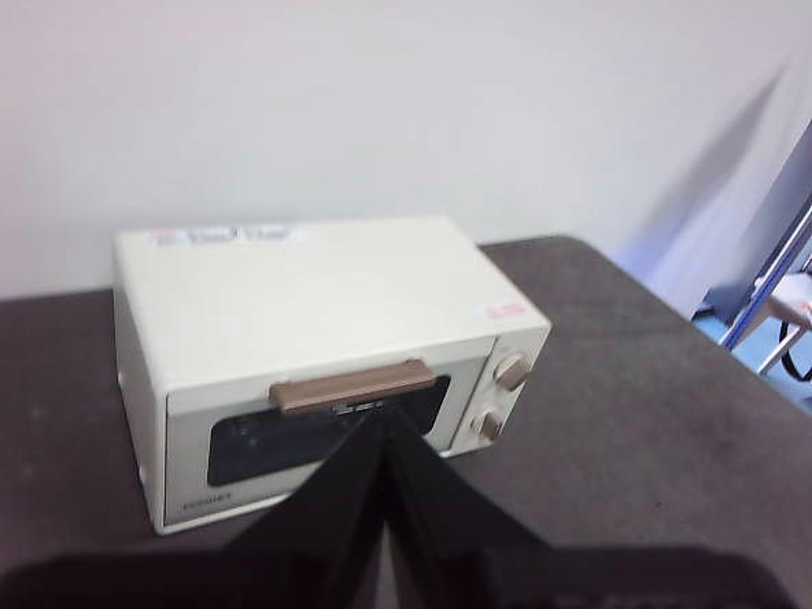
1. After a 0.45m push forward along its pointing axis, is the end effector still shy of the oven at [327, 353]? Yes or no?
no
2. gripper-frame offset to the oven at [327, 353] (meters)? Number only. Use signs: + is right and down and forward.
(-0.045, 0.135, 0.339)
